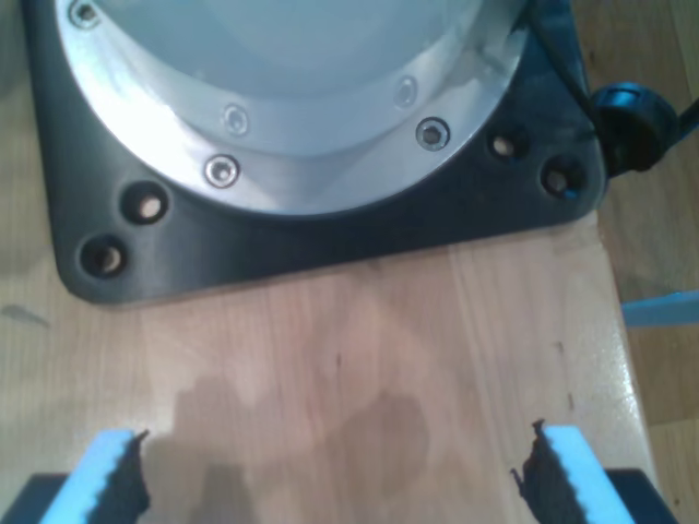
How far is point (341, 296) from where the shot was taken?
180 millimetres

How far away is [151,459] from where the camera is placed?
0.573 ft

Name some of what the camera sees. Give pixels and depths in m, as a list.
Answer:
- metal flange (295,87): 0.101 m

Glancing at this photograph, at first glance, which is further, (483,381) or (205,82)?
(483,381)

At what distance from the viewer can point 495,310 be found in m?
0.180

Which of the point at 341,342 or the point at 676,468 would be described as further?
the point at 676,468

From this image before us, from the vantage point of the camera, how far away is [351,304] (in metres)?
0.180

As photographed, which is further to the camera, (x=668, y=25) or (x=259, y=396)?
(x=668, y=25)

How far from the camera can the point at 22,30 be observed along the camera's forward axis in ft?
0.608

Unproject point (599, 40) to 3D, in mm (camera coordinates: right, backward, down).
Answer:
(389, -1055, -355)

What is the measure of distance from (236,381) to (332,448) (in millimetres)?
31

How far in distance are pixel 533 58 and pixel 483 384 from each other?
0.276 ft

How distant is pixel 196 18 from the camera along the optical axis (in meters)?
0.083

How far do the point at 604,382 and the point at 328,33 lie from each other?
0.132m

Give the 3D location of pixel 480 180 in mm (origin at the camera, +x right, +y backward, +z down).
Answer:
(33, -168, -22)

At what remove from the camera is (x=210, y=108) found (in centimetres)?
11.8

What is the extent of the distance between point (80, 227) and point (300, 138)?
0.266 ft

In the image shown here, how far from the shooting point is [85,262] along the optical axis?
0.572 feet
